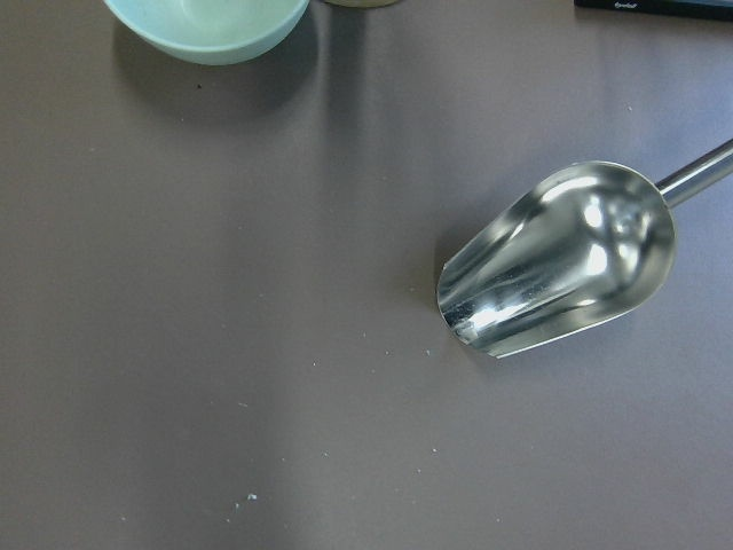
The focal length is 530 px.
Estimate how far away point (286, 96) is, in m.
0.362
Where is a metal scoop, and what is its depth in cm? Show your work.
Location: (581, 249)
Edge pixels: (563, 170), (623, 313)
Size in the image = √((623 - 563)² + (313 - 170)²) = 155 px
Actual size ≈ 9.7 cm
Distance from the camera = focal length × actual size / size in the image = 530 × 9.7 / 155 = 33.2 cm
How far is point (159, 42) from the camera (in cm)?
30.2
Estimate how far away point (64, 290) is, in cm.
33.8
